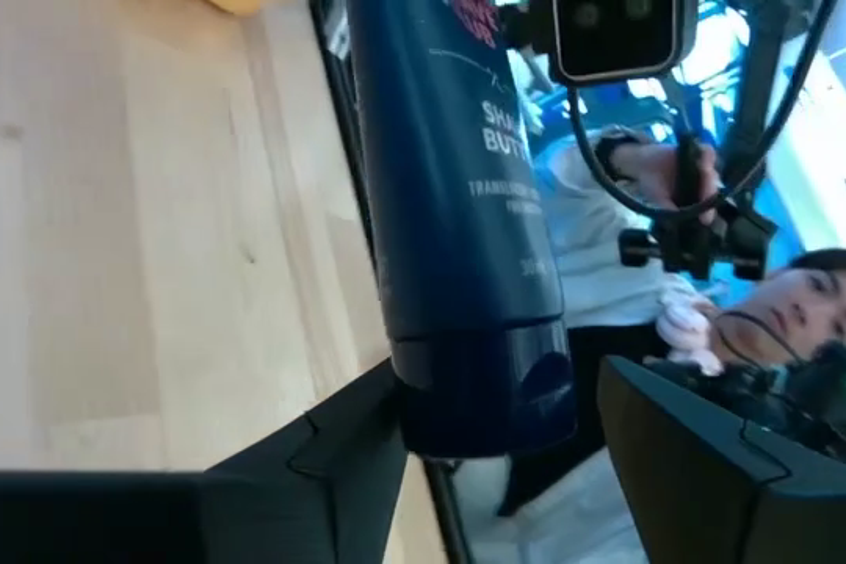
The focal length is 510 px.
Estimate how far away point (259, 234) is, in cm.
32.0
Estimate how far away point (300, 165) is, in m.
0.382
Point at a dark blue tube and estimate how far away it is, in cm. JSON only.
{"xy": [470, 290], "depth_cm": 7.7}
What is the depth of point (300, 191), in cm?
37.1
